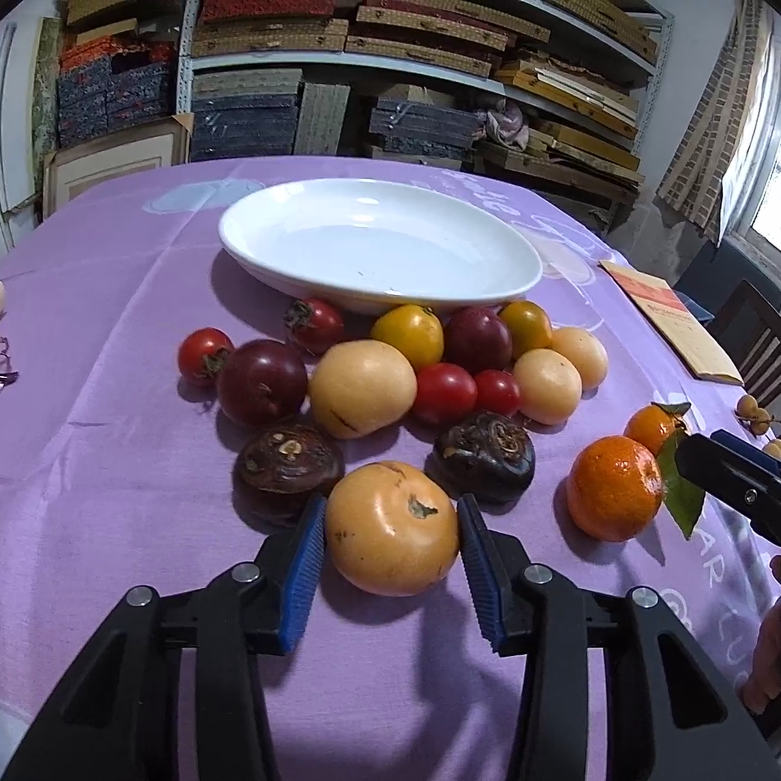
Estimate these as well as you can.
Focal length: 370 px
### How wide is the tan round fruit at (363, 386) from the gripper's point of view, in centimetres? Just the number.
4

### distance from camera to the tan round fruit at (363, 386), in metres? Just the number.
0.14

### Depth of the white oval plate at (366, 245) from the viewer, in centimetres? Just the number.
29

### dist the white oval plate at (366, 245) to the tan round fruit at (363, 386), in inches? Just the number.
8

